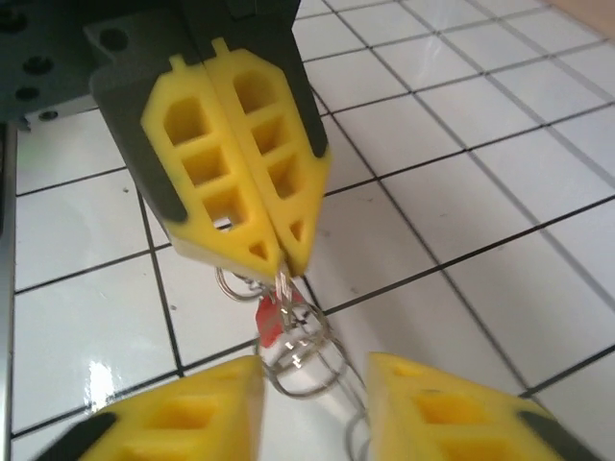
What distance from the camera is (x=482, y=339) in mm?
258

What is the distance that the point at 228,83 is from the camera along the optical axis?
0.095 m

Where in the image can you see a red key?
[270,322]

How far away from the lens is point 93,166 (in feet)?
1.126

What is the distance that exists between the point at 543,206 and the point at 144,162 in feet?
1.119

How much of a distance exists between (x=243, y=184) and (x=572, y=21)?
635 mm

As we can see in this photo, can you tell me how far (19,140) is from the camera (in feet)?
1.185

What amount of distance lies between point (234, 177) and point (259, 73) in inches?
1.09

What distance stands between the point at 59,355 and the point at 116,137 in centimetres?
22.3

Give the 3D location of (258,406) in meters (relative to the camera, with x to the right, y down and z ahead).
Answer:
(-0.011, 0.038, 0.082)

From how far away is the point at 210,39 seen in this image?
0.092 metres

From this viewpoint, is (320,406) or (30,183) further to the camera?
(30,183)

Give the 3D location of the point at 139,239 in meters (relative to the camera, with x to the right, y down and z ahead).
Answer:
(-0.132, 0.004, 0.299)

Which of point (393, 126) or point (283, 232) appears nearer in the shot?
point (283, 232)

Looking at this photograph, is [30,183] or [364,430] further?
[30,183]

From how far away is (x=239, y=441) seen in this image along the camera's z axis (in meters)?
0.064

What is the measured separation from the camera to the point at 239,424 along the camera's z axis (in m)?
0.064

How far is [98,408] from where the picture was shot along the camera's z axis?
8.97 inches
